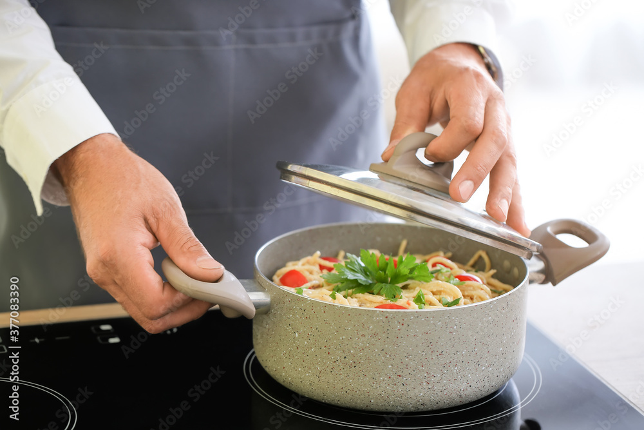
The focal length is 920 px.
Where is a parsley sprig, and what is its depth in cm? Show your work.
Location: (376, 274)
Endpoints: (322, 276), (431, 274)
Apparent size = √((431 - 322)² + (276 - 274)²) = 109 px
True size ≈ 8.6 cm
Depth = focal length × true size / apparent size = 920 × 8.6 / 109 = 72.6 cm
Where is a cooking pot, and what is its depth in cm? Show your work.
Location: (397, 336)
Endpoints: (171, 284), (606, 249)
Apparent size = √((606 - 171)² + (284 - 249)²) = 436 px
True size ≈ 31.0 cm
Depth = focal length × true size / apparent size = 920 × 31.0 / 436 = 65.4 cm
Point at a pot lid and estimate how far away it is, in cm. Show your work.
Location: (408, 194)
Endpoints: (279, 161), (539, 244)
Apparent size = √((539 - 279)² + (244 - 161)²) = 273 px
True size ≈ 19.7 cm
Depth = focal length × true size / apparent size = 920 × 19.7 / 273 = 66.4 cm
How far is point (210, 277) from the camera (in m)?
0.635
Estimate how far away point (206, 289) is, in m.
0.627
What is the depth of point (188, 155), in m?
0.946
